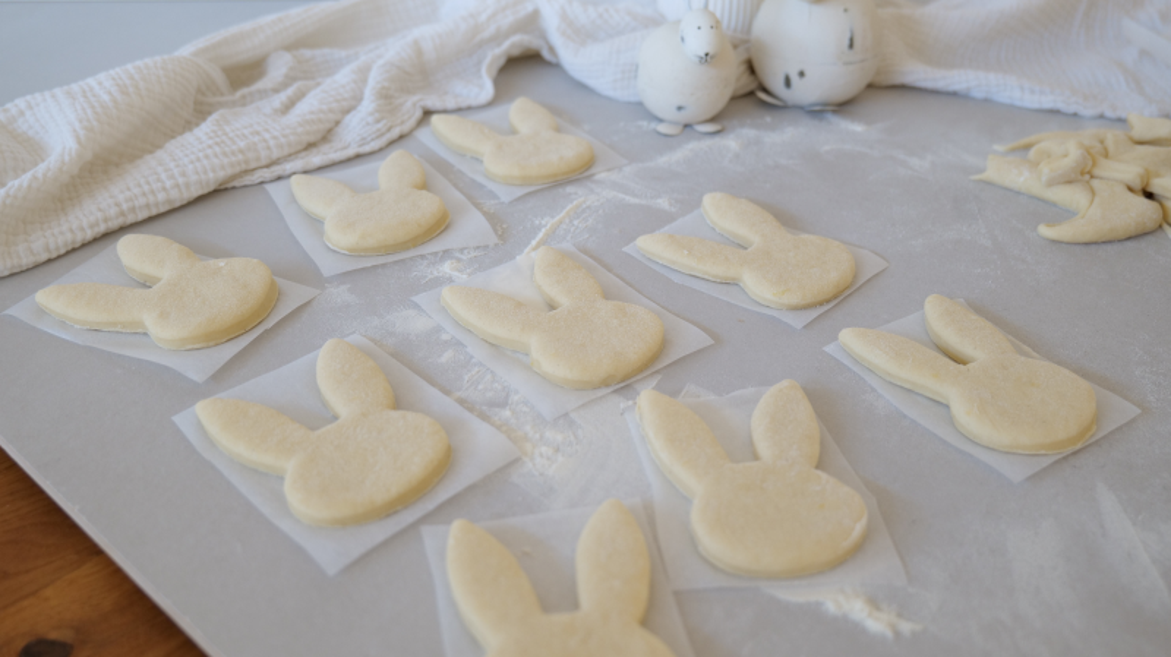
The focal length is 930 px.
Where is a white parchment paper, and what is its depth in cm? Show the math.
Pixel: (313, 414)
Edge pixels: (196, 449), (515, 452)
Span in pixels = √((515 - 196)² + (452 - 449)²) = 319 px
Real span ≈ 14.2 cm
Depth = focal length · real span / span in pixels = 930 · 14.2 / 319 = 41.4 cm
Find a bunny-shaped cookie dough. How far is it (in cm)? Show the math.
Pixel: (984, 382)
Edge pixels: (846, 329), (1092, 432)
Span in pixels = √((1092 - 846)² + (432 - 329)²) = 267 px
Real span ≈ 12.5 cm
Depth = focal length · real span / span in pixels = 930 · 12.5 / 267 = 43.5 cm
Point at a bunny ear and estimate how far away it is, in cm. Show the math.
Pixel: (488, 584)
Edge pixels: (457, 520), (510, 632)
Span in pixels = √((510 - 457)² + (632 - 520)²) = 124 px
Real span ≈ 4.7 cm
Depth = focal length · real span / span in pixels = 930 · 4.7 / 124 = 35.2 cm
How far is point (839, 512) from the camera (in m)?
0.379
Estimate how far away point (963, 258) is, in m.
0.547
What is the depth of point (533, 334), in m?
0.458
